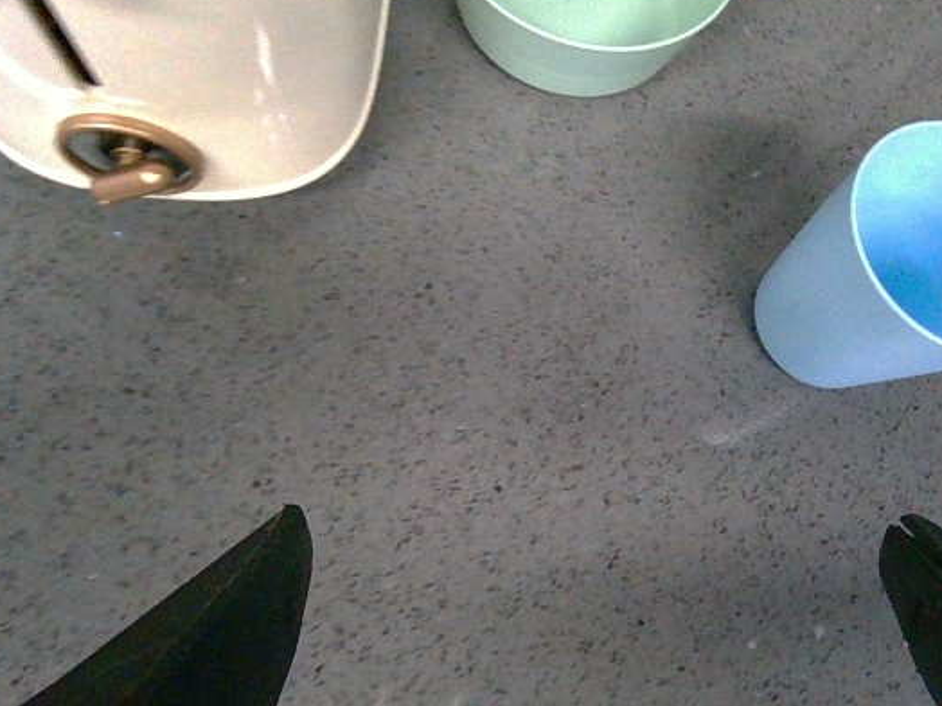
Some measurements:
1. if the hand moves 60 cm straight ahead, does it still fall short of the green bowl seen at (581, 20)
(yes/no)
No
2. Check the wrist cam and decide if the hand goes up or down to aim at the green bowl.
Up
